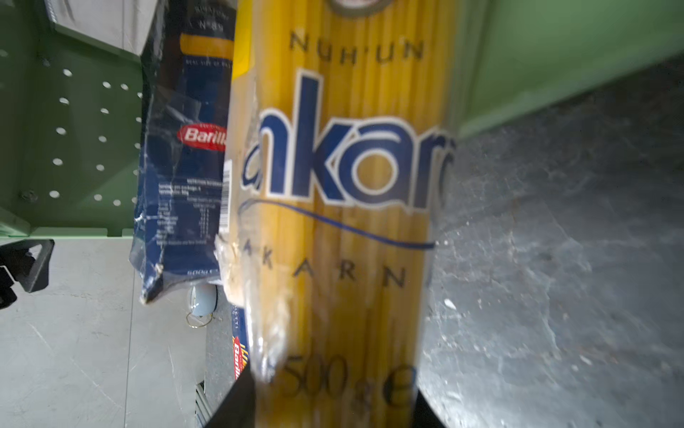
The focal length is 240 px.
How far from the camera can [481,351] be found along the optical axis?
175mm

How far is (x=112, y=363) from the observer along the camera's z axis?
0.64 m

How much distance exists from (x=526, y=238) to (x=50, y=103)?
0.43m

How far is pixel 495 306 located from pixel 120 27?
23.84 inches

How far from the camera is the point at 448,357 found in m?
0.19

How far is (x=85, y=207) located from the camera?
23.7 centimetres

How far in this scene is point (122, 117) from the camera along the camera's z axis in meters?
0.27

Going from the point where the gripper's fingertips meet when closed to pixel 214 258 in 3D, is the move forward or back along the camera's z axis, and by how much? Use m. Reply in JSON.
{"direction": "forward", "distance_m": 0.065}

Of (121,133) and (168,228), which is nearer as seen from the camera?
(168,228)

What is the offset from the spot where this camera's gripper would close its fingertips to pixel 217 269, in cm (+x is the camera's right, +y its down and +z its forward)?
(-7.5, -1.5, 7.2)

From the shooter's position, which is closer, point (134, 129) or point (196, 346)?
point (134, 129)

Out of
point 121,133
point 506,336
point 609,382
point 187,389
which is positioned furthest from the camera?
point 187,389

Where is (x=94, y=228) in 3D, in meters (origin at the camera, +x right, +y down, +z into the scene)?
(-0.227, 0.013, 0.234)

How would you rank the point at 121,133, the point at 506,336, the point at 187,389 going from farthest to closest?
the point at 187,389 > the point at 121,133 > the point at 506,336

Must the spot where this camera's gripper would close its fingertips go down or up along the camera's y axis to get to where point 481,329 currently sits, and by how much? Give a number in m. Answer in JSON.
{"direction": "down", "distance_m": 0.029}

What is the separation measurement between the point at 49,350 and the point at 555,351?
0.94 meters

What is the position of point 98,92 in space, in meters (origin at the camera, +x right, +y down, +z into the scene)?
(-0.246, -0.123, 0.258)

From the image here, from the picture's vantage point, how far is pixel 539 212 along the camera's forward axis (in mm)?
154

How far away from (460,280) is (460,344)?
0.04 metres

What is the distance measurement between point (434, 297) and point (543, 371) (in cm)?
7.4

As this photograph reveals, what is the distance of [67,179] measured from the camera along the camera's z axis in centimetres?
23.3

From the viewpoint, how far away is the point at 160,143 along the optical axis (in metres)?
0.15

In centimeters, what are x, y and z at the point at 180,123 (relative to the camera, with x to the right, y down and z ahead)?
(-9.3, -5.4, 15.2)

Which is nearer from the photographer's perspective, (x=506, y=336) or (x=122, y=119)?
(x=506, y=336)

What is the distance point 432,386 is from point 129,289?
31.51 inches

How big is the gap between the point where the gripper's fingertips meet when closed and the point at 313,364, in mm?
43

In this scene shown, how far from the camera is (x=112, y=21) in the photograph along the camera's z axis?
0.37m
